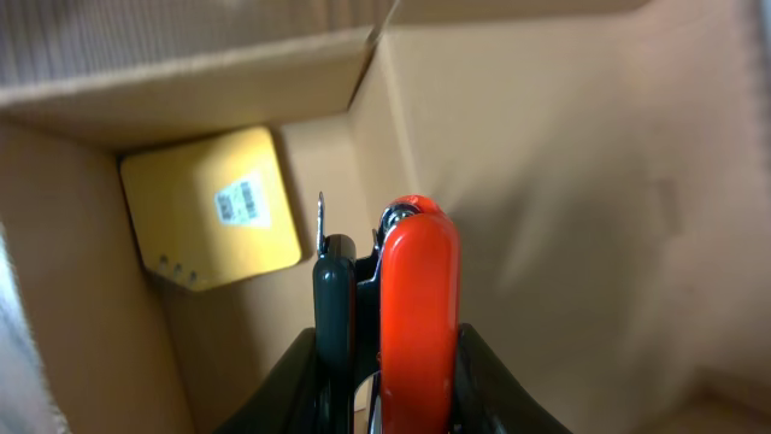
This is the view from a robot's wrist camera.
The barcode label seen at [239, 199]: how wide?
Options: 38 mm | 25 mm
25 mm
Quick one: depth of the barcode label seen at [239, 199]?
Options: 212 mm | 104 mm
212 mm
